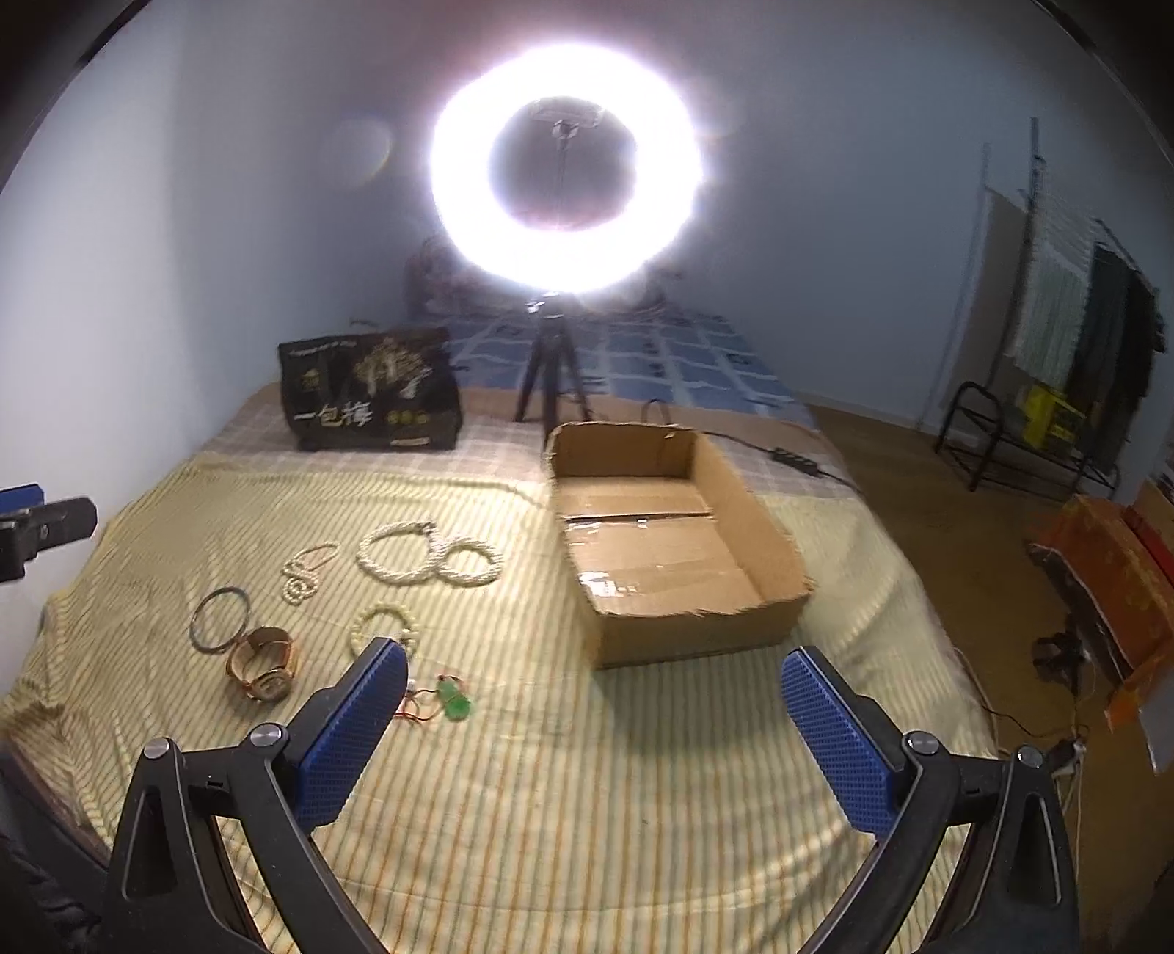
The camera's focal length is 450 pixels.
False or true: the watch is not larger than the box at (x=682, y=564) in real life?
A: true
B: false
A
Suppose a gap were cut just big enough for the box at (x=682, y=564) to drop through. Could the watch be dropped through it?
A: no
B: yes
B
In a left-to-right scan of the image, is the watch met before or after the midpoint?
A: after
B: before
B
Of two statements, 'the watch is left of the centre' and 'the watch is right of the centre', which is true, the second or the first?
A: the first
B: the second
A
